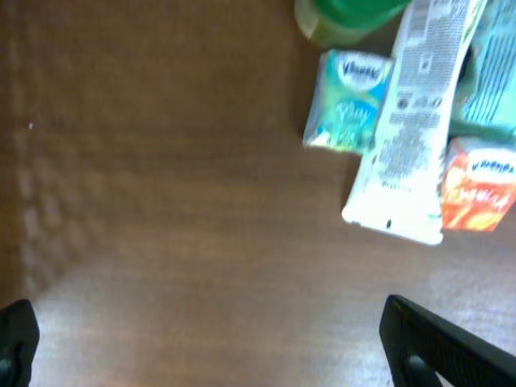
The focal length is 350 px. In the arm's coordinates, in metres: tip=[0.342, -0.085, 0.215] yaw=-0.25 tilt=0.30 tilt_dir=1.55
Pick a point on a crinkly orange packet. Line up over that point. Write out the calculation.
Crinkly orange packet: at (491, 168)
Going straight down, the gripper lands at: (228, 191)
Error right in the picture ≈ 0.193 m
Error up in the picture ≈ 0.030 m
Picture right, in the arm's axes = (cos(yaw), sin(yaw)) = (cos(-0.25), sin(-0.25)) = (0.969, -0.247)
Picture up, in the arm's axes = (-sin(yaw), cos(yaw)) = (0.247, 0.969)
Move = error right × picture right + error up × picture up = 0.193 × (0.969, -0.247) + 0.030 × (0.247, 0.969) = (0.194, -0.019) m
Goal = tip + move = (0.342, -0.085) + (0.194, -0.019) = (0.536, -0.104) m
Distance to move = √(0.194² + (-0.019)²) = 0.195 m
Lined up to begin with (within 0.02 m)? 0.195 ≥ 0.02, so no
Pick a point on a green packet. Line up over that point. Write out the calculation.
Green packet: at (355, 73)
Going straight down, the gripper lands at: (228, 191)
Error right in the picture ≈ 0.095 m
Error up in the picture ≈ 0.097 m
Picture right, in the arm's axes = (cos(yaw), sin(yaw)) = (cos(-0.25), sin(-0.25)) = (0.969, -0.247)
Picture up, in the arm's axes = (-sin(yaw), cos(yaw)) = (0.247, 0.969)
Move = error right × picture right + error up × picture up = 0.095 × (0.969, -0.247) + 0.097 × (0.247, 0.969) = (0.116, 0.071) m
Goal = tip + move = (0.342, -0.085) + (0.116, 0.071) = (0.458, -0.014) m
Distance to move = √(0.116² + 0.071²) = 0.136 m
Lined up to begin with (within 0.02 m)? 0.136 ≥ 0.02, so no
